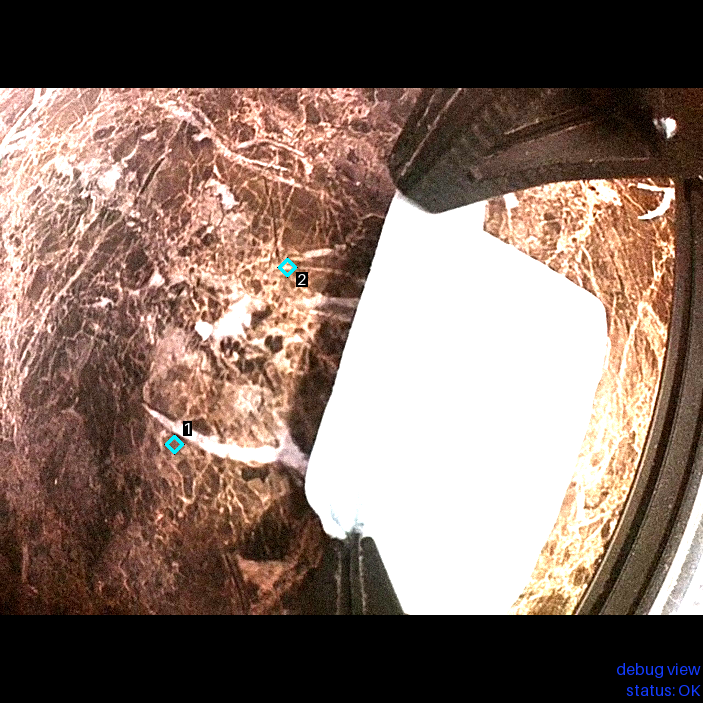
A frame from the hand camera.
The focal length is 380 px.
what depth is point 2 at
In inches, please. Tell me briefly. It's roughly 4.6 inches from the lens.
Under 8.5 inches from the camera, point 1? Yes.
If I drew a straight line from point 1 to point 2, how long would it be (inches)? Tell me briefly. Just about 2.6 inches.
